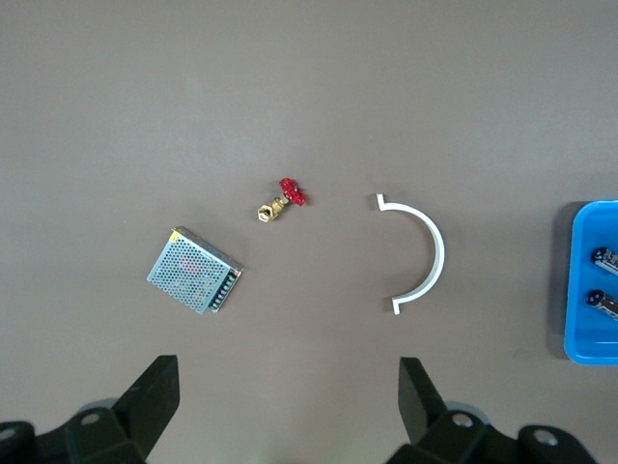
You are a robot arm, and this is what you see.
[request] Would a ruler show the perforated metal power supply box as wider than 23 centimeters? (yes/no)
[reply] no
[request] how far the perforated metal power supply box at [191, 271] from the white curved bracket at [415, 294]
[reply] 36.7 centimeters
